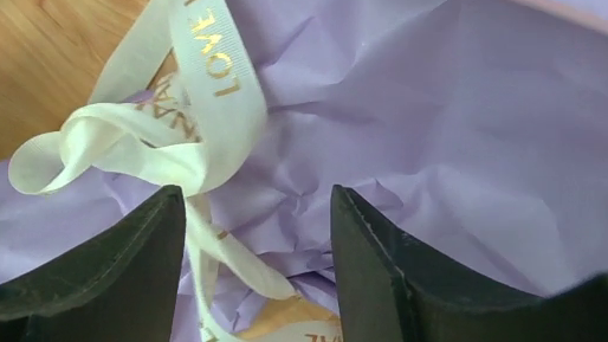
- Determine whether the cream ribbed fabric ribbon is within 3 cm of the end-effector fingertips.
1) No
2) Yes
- 1
